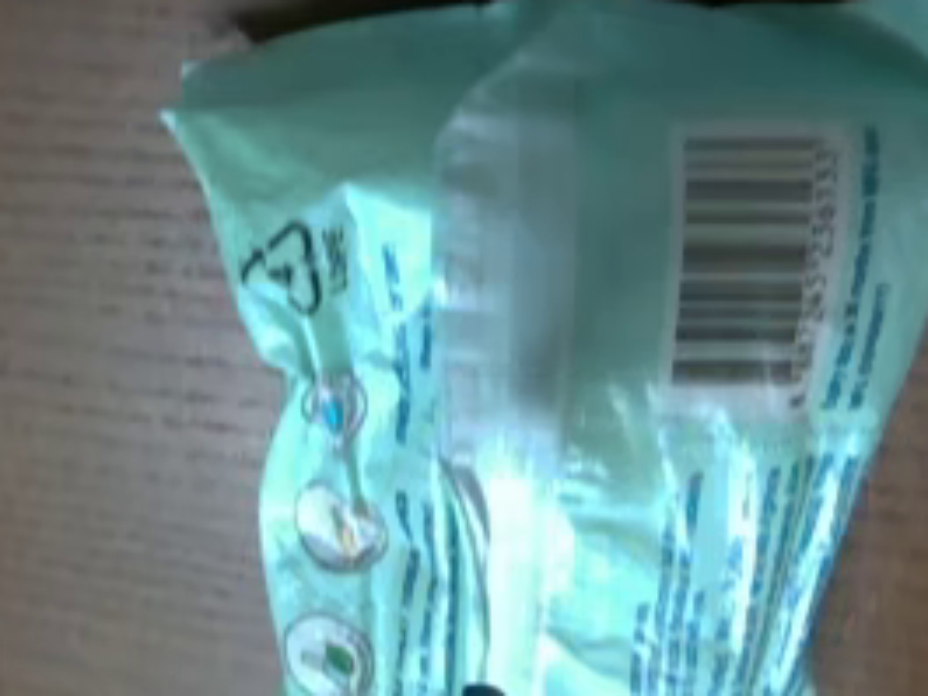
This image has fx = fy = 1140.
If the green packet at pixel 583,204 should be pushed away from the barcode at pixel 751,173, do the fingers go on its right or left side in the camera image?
Right.
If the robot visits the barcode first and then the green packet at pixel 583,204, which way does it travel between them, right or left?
Left.
